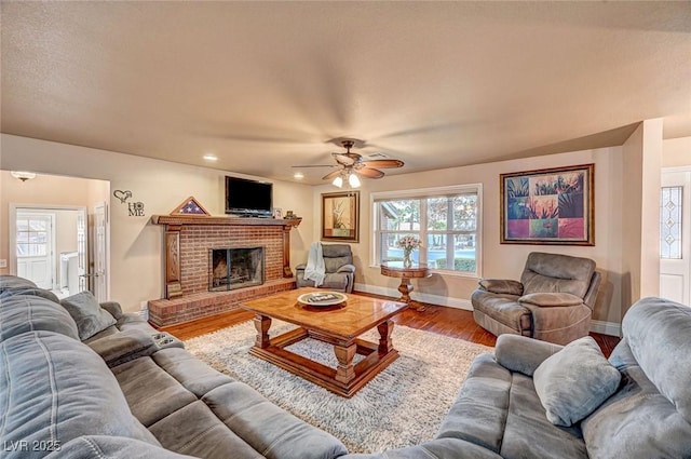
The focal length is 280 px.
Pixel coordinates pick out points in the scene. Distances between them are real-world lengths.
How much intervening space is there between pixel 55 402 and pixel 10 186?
17.9ft

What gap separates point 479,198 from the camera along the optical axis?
4.45 m

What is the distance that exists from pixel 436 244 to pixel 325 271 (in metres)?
2.13

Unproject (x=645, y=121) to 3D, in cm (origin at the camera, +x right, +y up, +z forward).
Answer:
(276, 100, 260)

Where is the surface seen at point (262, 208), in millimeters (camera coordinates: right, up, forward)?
(-1574, 391, 5363)

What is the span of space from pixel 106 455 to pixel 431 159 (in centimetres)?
420

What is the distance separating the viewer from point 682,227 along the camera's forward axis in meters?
3.25

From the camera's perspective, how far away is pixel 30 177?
420cm

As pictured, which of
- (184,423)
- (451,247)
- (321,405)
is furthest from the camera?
(451,247)

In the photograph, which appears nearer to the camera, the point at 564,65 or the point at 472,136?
the point at 564,65

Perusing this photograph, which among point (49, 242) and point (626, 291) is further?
point (49, 242)

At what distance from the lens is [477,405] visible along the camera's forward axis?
1.38 metres

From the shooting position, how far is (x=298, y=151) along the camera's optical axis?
364cm

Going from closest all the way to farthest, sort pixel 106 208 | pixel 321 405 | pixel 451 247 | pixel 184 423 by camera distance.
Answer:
pixel 184 423 → pixel 321 405 → pixel 106 208 → pixel 451 247

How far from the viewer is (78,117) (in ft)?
8.38

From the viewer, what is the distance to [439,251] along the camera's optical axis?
4957mm

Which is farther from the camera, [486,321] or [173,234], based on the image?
[173,234]

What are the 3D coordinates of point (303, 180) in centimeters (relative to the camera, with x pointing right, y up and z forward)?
(-89, 104, 604)

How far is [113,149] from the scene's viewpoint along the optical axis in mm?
3656

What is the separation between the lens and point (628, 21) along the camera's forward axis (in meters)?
1.36

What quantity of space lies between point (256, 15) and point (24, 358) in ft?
5.43

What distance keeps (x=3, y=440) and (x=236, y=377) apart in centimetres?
201

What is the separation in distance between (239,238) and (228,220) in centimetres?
47
